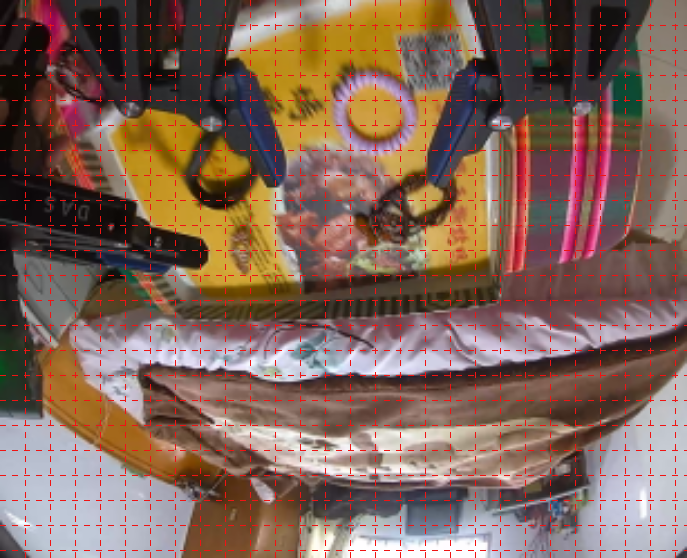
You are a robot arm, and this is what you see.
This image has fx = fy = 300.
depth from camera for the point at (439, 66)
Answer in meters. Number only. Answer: 0.133
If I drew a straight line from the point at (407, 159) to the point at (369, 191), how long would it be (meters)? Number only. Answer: 0.036
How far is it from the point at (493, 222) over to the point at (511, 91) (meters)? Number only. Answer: 0.154
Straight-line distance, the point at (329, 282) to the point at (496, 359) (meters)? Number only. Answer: 0.304
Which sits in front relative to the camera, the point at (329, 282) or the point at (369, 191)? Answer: point at (369, 191)
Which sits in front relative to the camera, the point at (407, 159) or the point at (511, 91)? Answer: point at (511, 91)
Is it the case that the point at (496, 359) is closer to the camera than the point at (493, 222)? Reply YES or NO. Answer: NO.
